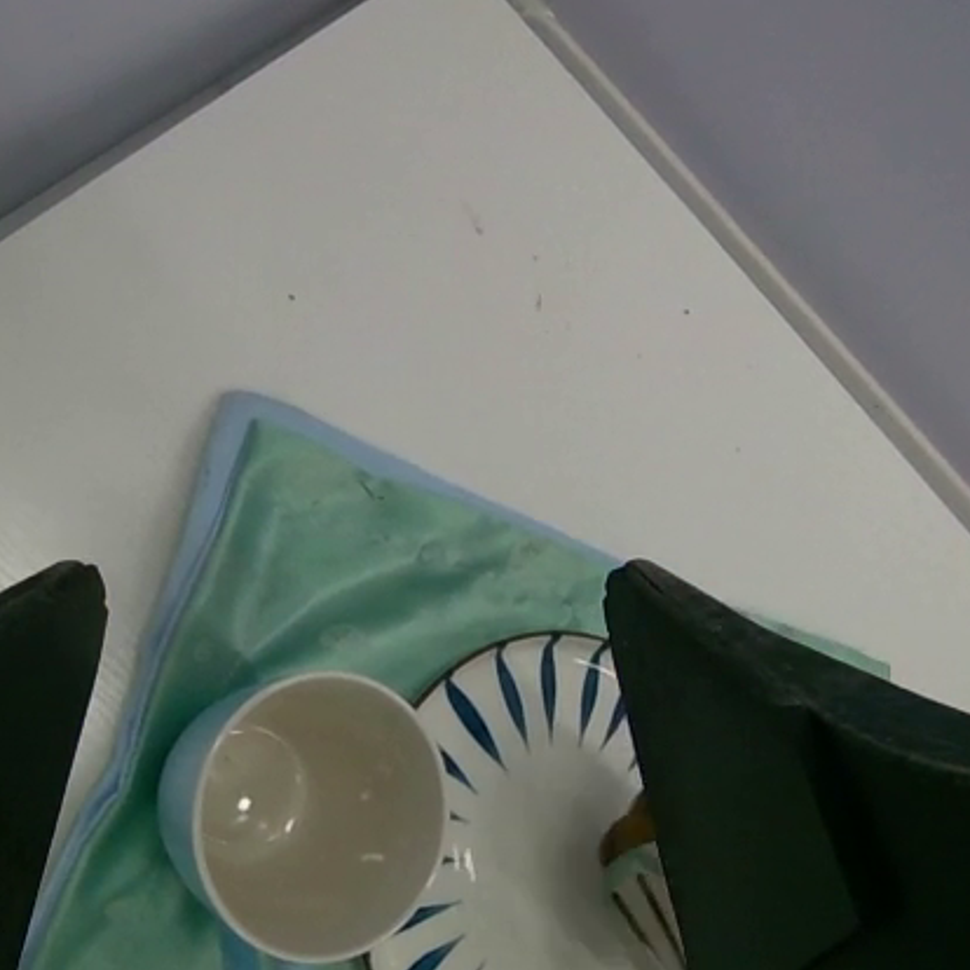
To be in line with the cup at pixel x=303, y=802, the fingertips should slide 27 mm left.
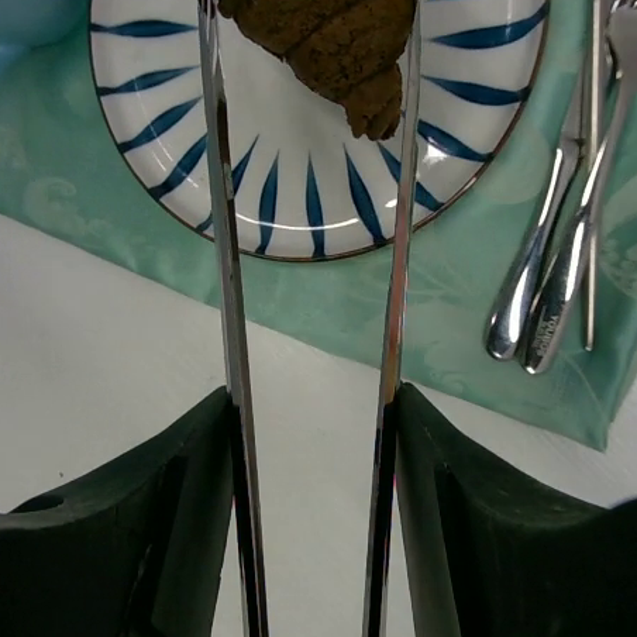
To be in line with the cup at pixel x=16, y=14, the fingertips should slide 134 mm left.
